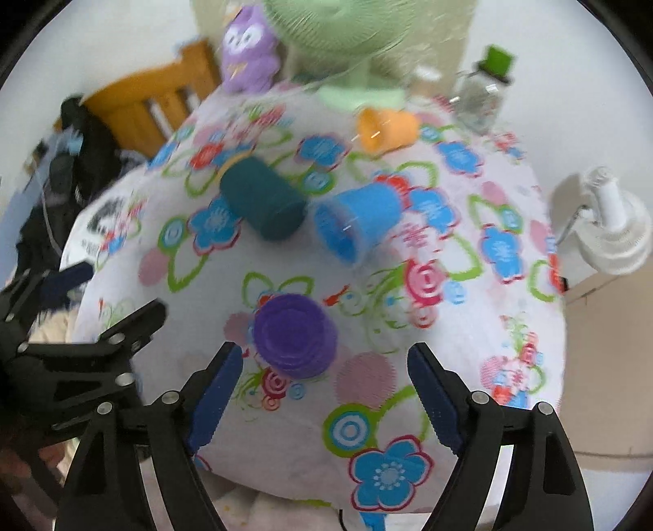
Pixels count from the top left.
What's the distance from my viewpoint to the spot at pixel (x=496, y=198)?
30.1 cm
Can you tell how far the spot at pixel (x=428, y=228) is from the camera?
28.2 cm
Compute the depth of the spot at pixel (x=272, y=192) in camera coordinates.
24.2 cm
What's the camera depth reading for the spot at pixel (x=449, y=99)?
41.0 cm
